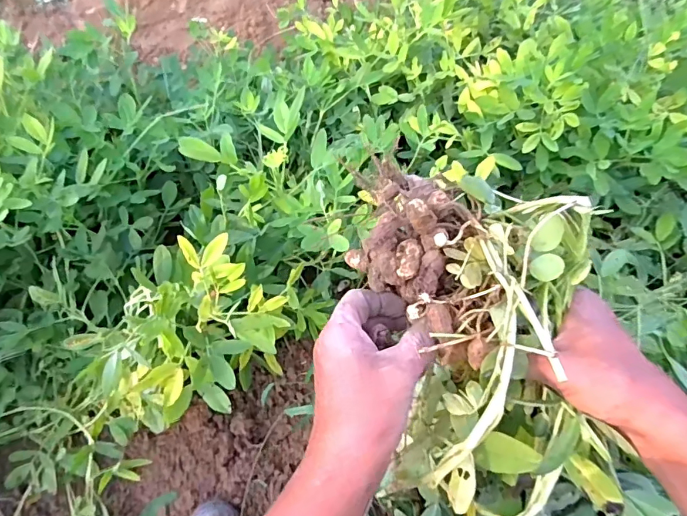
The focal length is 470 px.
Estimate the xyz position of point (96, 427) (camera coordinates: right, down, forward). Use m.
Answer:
(-0.366, 0.248, 0.705)

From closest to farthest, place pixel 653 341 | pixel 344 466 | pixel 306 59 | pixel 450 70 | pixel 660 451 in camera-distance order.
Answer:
pixel 344 466 < pixel 660 451 < pixel 653 341 < pixel 450 70 < pixel 306 59

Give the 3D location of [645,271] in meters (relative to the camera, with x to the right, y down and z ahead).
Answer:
(0.529, 0.020, 0.828)

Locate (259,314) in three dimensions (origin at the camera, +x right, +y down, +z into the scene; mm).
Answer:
(-111, 72, 618)

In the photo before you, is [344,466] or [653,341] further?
[653,341]

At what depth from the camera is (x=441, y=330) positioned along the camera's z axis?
30.6 cm

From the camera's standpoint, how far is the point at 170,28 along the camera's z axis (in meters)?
1.40

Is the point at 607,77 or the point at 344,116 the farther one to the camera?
the point at 344,116

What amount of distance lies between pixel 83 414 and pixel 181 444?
0.16 metres

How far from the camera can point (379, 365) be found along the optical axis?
28.8cm

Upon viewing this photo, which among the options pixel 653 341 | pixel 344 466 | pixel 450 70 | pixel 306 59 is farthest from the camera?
pixel 306 59

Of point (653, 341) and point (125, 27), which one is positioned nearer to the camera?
point (653, 341)

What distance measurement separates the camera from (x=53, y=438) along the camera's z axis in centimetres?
71.8

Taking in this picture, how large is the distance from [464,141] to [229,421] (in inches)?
24.55

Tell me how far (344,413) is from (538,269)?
15.0 cm

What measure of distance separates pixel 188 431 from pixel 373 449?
585 millimetres

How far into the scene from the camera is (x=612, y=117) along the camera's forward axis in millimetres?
682

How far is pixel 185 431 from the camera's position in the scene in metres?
0.76

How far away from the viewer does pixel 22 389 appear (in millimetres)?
747

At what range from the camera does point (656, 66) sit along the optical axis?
2.277ft

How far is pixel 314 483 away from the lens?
256 mm

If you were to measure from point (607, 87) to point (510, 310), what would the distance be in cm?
61.0

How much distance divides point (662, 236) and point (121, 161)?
36.20 inches
